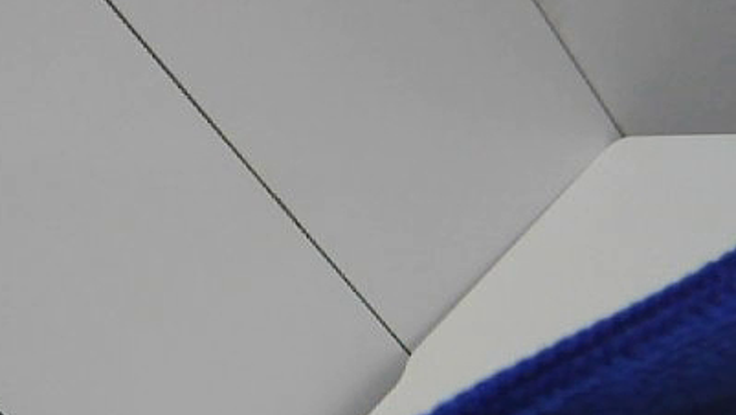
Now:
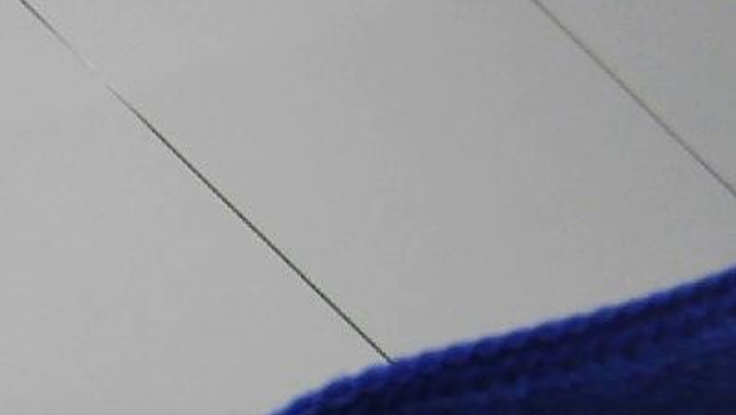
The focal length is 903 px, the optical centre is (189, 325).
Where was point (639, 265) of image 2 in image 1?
[432, 44]
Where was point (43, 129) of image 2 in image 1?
out of view
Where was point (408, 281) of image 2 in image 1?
[235, 50]
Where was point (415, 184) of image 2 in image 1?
out of view
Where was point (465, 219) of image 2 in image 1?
out of view
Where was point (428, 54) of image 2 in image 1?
out of view
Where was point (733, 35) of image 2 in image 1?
out of view
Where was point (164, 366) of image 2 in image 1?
[12, 121]
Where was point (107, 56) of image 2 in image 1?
out of view
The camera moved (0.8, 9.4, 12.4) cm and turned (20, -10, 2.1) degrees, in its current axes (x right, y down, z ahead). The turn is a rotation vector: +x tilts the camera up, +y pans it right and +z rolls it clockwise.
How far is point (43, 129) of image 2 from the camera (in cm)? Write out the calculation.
Same point in image 1: out of view, so can't triangulate
Depth ~ 89.0 cm
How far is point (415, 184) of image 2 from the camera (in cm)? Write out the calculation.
Same point in image 1: out of view, so can't triangulate
Depth ~ 92.2 cm
